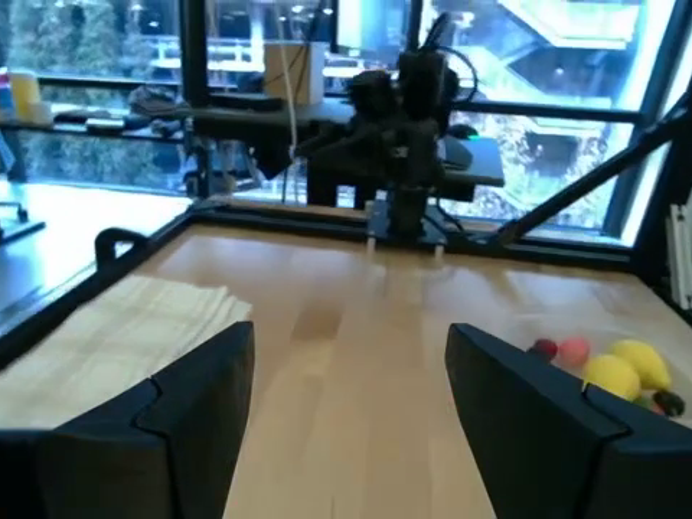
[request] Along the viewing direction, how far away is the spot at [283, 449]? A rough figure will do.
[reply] about 34 centimeters
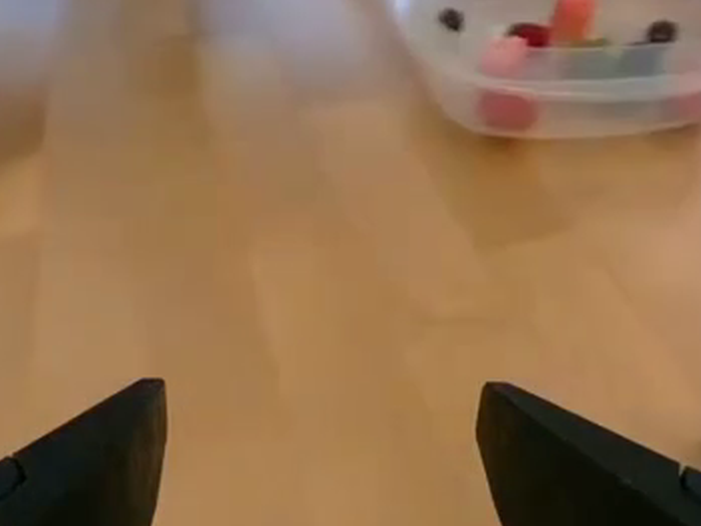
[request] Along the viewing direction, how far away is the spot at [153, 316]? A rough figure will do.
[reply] about 24 centimeters
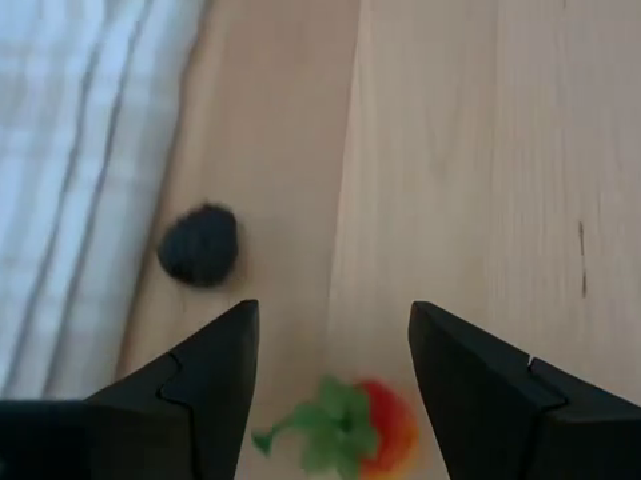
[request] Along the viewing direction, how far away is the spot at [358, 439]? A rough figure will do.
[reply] about 11 centimeters
